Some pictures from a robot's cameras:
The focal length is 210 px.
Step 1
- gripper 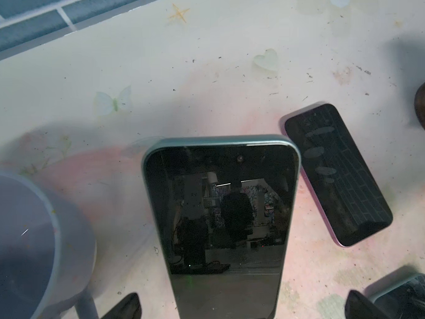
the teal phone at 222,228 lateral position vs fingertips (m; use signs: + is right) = -0.009
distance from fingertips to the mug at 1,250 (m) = 0.232
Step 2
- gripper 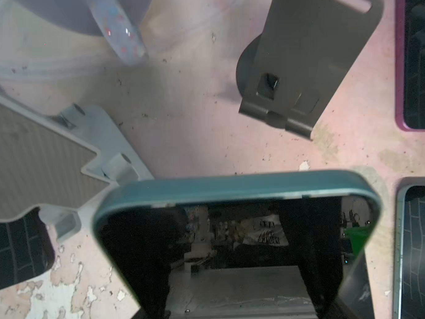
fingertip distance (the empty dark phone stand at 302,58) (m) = 0.127
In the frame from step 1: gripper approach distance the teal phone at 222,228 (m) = 0.025
